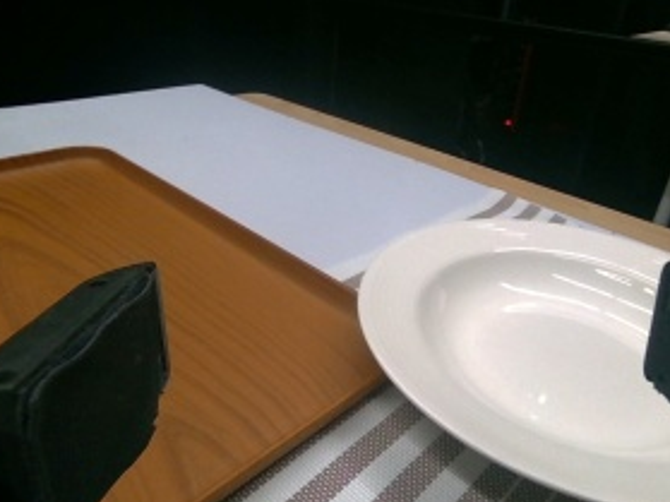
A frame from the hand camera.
Q1. I wonder if the spot at pixel (195,339) is further away from the camera than the spot at pixel (75,337). (Y/N)
A1. Y

Q2. I wonder if the spot at pixel (443,450) is further away from the camera than the spot at pixel (570,469). (Y/N)
A2. Y

Q3. I wonder if the spot at pixel (419,73) is further away from the camera than the spot at pixel (359,138). (Y/N)
A3. Y

Q4. is the camera less than 60 centimeters away from the spot at pixel (282,344)
(Y/N)
A4. Y

Q5. Quick check: how far is the spot at pixel (282,344) from the spot at pixel (359,138), in cm?
A5. Approx. 40.9 centimeters

